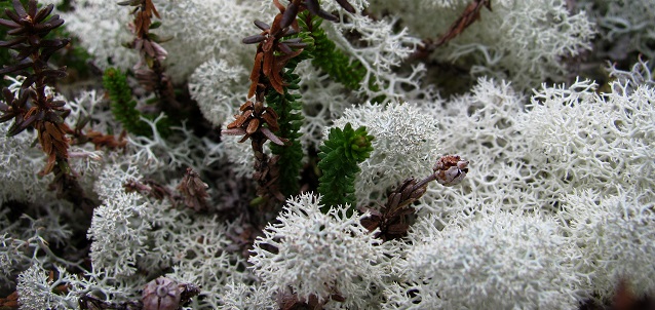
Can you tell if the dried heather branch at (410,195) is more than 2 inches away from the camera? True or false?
True.
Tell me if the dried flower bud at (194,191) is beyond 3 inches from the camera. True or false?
True.
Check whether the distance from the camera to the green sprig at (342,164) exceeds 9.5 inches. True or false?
False.
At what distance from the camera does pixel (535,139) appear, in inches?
Approx. 5.8 inches.
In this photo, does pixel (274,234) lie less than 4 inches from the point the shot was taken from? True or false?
False.
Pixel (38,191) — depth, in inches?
Approx. 6.1 inches.
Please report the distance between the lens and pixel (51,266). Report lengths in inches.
Approx. 6.0 inches.
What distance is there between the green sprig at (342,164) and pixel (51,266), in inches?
Approx. 2.5 inches.
